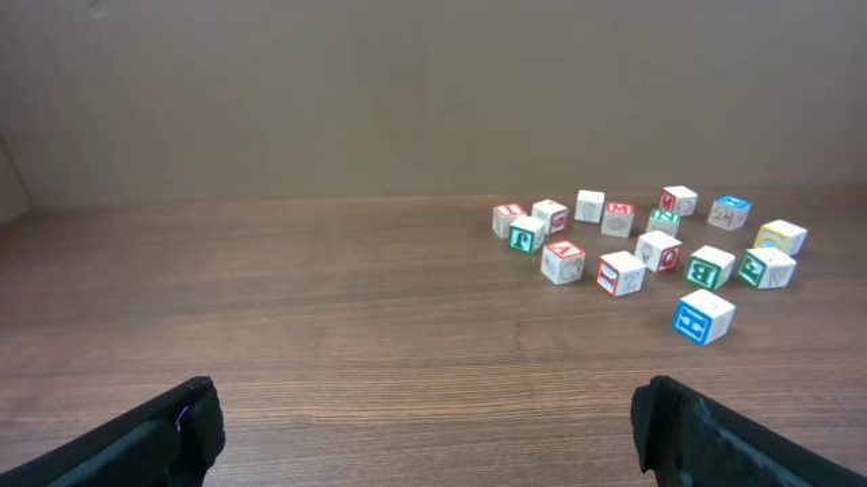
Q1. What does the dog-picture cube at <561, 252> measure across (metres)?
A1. The dog-picture cube at <561, 252>: about 0.039 m.

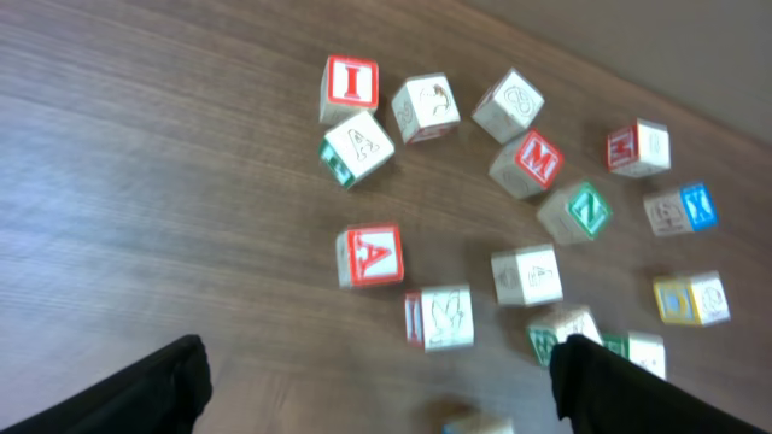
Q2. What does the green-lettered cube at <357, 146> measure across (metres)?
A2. The green-lettered cube at <357, 146>: about 0.038 m.

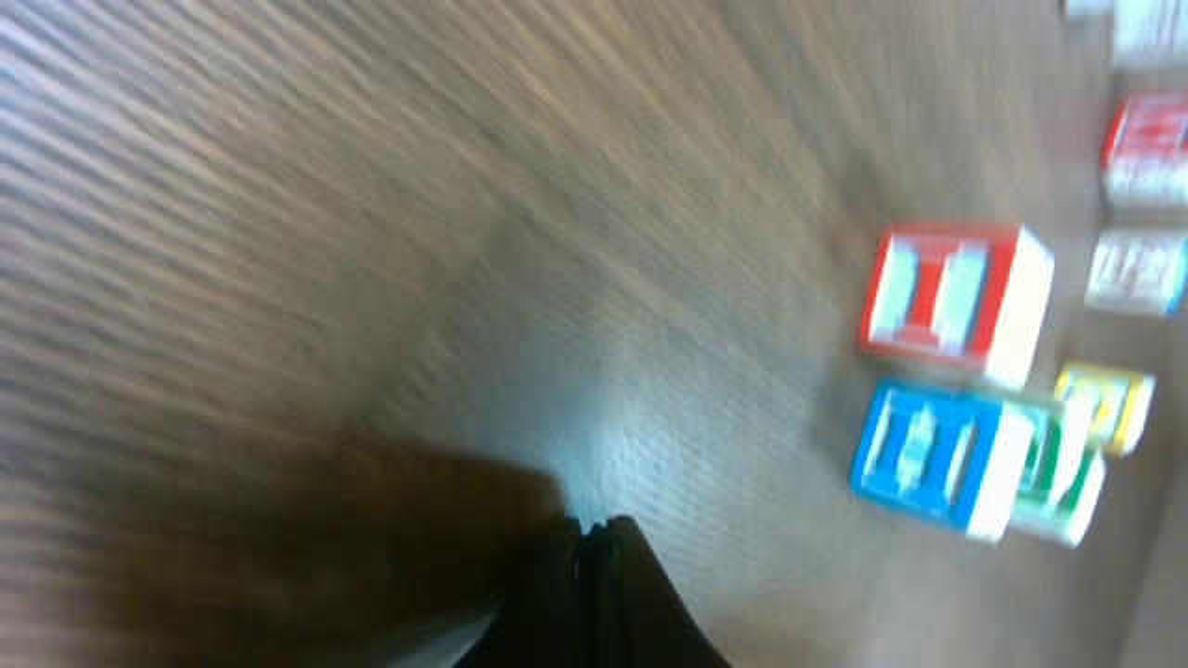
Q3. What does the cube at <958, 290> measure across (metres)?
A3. The cube at <958, 290>: about 0.038 m.

